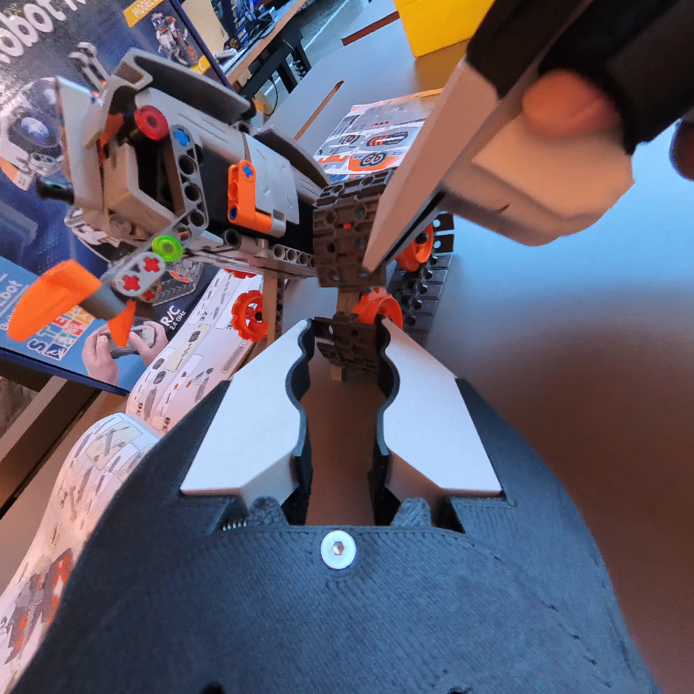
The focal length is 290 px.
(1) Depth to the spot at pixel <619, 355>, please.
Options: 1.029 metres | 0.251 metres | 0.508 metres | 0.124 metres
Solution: 0.124 metres
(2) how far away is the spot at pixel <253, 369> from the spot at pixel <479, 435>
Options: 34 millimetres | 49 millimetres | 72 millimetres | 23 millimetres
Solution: 72 millimetres
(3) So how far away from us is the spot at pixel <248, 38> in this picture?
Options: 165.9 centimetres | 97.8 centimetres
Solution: 165.9 centimetres
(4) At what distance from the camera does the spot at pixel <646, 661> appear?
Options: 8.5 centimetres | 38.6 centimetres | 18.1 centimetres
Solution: 8.5 centimetres
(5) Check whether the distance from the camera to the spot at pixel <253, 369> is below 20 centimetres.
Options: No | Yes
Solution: Yes
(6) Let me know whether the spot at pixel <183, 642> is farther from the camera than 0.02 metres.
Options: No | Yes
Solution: Yes
